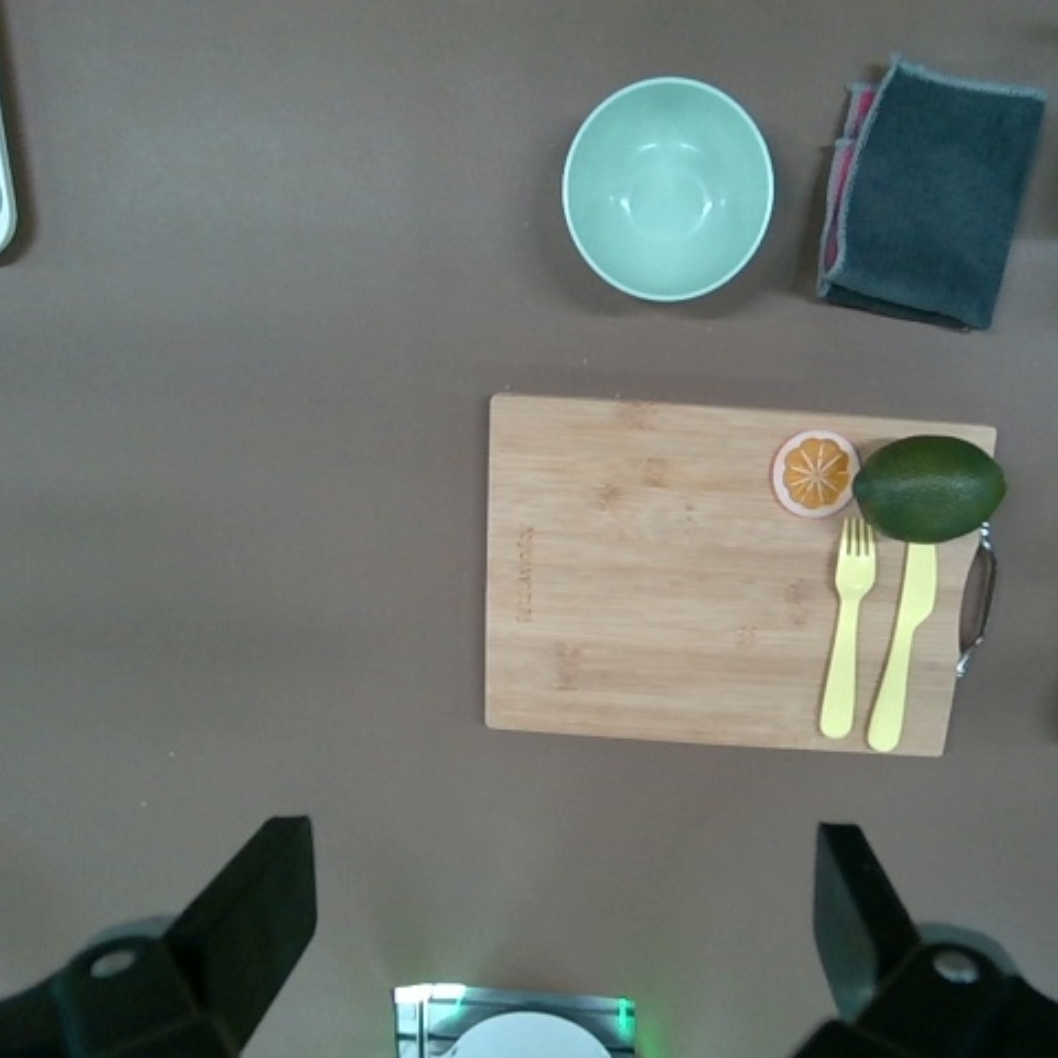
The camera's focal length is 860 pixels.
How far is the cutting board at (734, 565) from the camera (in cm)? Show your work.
Physical span ≈ 23.7 cm
Edge pixels: (724, 744), (744, 410)
Span in the image = sqrt((744 - 724)^2 + (744 - 410)^2) = 335 px
Depth = focal length * physical span / span in the image = 860 * 23.7 / 335 = 60.8 cm
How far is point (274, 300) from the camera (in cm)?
55.6
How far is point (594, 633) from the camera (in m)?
0.59
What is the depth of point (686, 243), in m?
0.52
